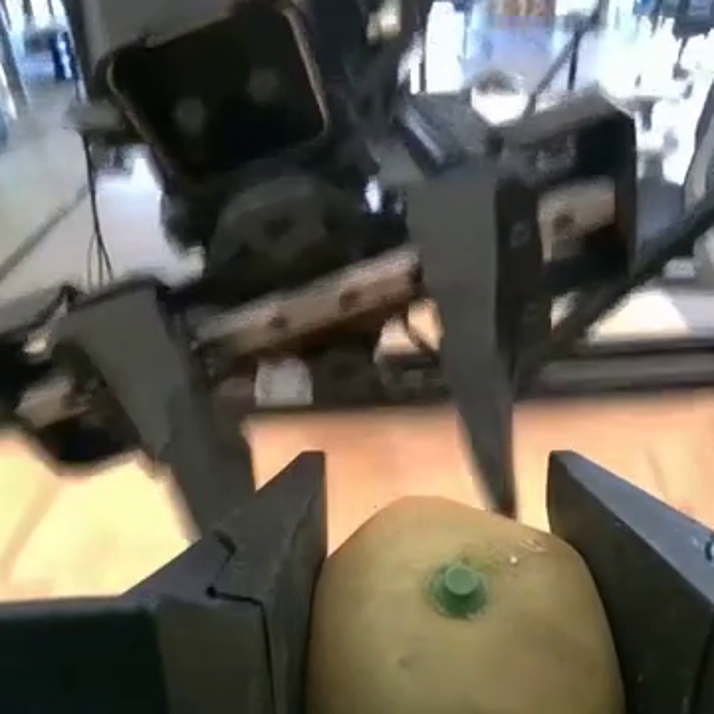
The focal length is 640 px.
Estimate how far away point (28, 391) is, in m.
0.174
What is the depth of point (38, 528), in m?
0.465
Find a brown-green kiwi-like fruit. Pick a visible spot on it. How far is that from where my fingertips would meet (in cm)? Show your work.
Where the fingertips would meet: at (441, 475), depth: about 11.0 cm
Brown-green kiwi-like fruit: at (459, 617), depth: about 7.4 cm
Forward = object depth - fingertip depth = 7.4 - 11.0 = -3.6 cm
Right of the fingertips: about -0.1 cm
Down from the fingertips: about 1.0 cm
Total distance = sqrt(forward^2 + right^2 + down^2) = sqrt((-3.6)^2 + (-0.1)^2 + 1.0^2) = 3.7 cm
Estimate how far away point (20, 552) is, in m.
0.448
